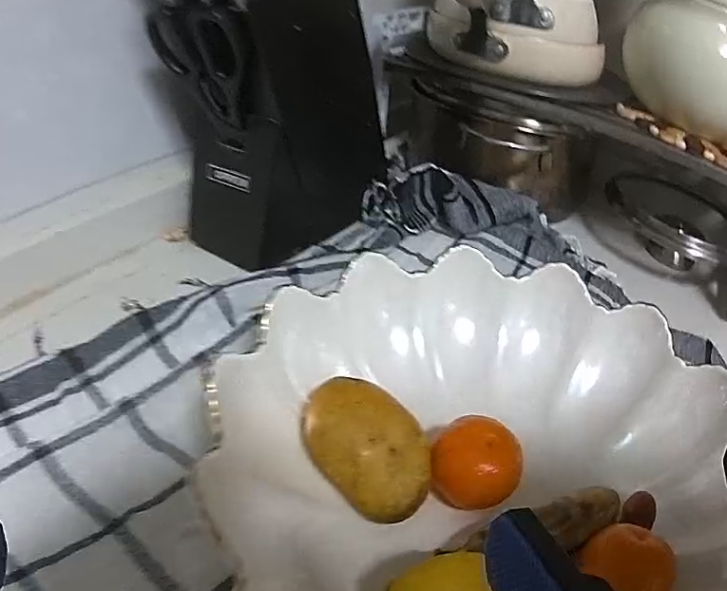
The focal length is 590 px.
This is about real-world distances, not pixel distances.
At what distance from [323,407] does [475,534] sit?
0.093 m

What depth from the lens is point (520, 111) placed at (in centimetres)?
48.9

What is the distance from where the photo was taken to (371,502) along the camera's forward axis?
254 mm

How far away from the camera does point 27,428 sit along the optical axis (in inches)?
11.23

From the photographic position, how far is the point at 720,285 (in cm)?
51.6

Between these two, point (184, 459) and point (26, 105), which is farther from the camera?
point (26, 105)

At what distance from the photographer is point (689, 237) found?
0.454m

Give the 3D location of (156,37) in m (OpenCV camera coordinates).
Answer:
(-0.131, -0.178, 0.351)

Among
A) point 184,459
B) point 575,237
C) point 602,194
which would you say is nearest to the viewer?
point 184,459

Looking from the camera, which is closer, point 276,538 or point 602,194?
point 276,538

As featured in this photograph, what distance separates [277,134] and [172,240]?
14.7cm

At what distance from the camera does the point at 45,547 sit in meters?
0.230

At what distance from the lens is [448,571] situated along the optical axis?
0.194m

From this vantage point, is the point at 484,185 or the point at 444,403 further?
the point at 484,185

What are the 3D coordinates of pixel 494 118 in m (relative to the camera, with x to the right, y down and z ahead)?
(0.120, -0.156, 0.497)

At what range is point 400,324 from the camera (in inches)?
13.23

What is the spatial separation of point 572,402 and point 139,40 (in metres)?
0.389

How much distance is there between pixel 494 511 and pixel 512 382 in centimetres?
9.2

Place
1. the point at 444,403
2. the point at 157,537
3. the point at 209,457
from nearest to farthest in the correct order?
the point at 209,457, the point at 157,537, the point at 444,403

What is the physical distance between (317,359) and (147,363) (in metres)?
0.112

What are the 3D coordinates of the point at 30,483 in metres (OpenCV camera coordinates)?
(-0.171, 0.097, 0.257)

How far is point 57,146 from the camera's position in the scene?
1.221ft

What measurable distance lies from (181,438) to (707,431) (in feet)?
0.965
